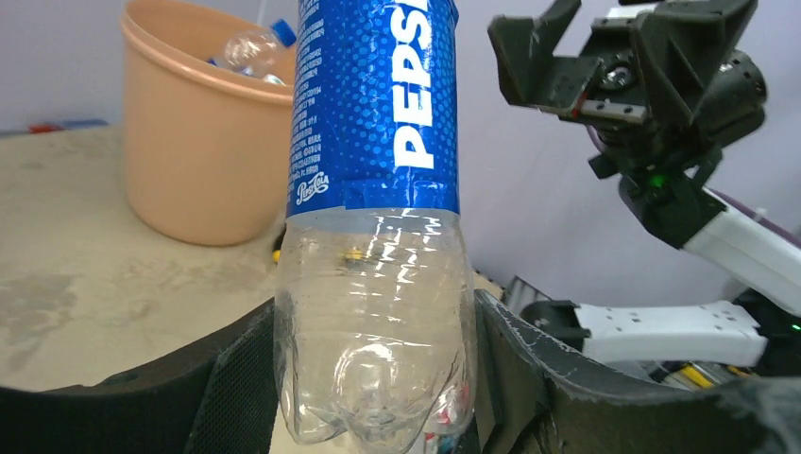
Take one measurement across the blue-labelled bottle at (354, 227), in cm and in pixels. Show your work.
Real size ≈ 5.0 cm
Edge pixels: (287, 227), (459, 227)
Apparent size = 459 − 287 = 172 px
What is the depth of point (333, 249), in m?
0.11
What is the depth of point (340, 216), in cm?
11.1
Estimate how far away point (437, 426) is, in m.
0.11
